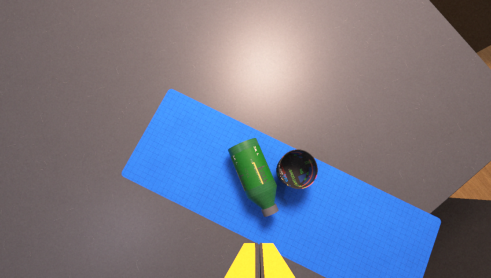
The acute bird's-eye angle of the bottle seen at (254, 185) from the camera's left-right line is 67 degrees.
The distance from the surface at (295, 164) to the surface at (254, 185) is 11 centimeters.
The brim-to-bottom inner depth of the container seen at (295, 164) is 5 centimeters.
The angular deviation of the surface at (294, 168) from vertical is 90 degrees.
